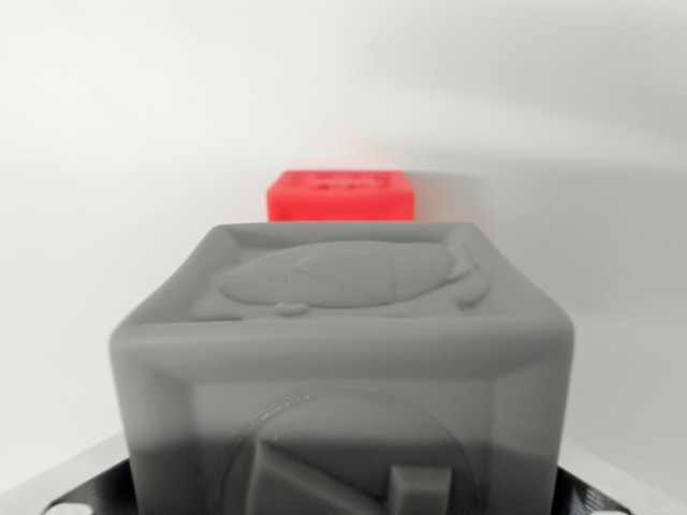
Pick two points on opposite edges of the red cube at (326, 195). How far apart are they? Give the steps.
True size ~ 5.3 cm
Edges: (267, 195), (413, 195)
Size in pixels = 413 - 267 = 146 px
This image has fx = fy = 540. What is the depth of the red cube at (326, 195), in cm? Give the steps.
Depth = focal length * true size / size in pixels = 540 * 5.3 / 146 = 19.6 cm
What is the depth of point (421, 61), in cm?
23.3
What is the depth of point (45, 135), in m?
0.242
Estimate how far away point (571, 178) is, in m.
0.247
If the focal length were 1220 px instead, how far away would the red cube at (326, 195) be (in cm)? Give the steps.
Depth = focal length * true size / size in pixels = 1220 * 5.3 / 146 = 44.3 cm
